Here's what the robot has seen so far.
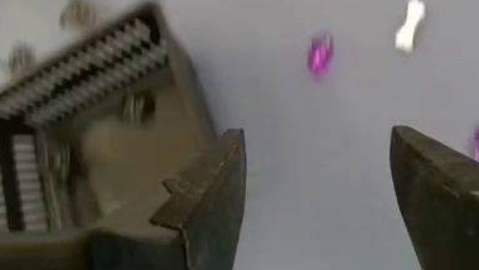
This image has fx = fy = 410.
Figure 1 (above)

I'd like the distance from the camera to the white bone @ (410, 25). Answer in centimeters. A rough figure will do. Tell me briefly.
23 cm.

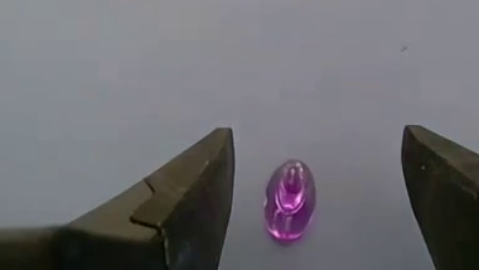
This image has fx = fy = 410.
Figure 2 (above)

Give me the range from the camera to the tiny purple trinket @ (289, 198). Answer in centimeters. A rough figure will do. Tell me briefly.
I'd estimate 12 cm.

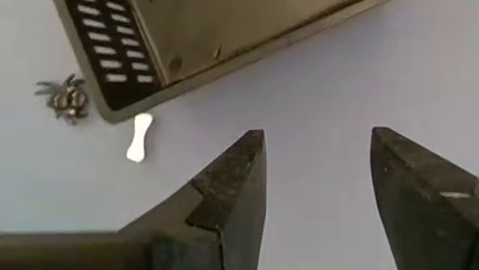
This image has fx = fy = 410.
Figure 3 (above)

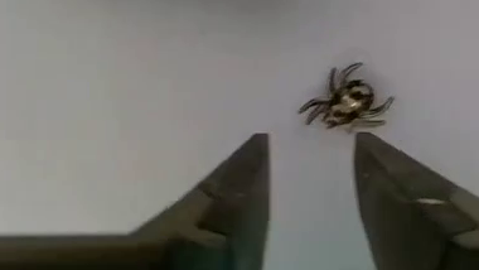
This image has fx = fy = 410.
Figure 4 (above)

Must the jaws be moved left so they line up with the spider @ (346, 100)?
No

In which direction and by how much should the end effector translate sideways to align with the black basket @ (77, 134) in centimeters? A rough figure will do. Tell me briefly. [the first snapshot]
Maybe 15 cm to the left.

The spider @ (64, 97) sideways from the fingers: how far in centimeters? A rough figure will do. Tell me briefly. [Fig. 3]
Just about 13 cm to the left.

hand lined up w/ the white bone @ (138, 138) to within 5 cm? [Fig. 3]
No

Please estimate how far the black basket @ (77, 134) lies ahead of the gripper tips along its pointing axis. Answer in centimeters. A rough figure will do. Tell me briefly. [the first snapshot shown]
Close to 16 cm.

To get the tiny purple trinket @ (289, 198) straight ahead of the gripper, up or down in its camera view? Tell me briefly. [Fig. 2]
Should be down.

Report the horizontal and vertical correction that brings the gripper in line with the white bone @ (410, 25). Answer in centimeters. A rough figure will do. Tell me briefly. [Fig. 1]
About 6 cm to the right and 1 cm up.

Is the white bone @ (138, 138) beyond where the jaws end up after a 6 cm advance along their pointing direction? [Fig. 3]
Yes

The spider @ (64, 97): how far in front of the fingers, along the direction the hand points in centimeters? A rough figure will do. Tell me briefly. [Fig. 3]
11 cm ahead.

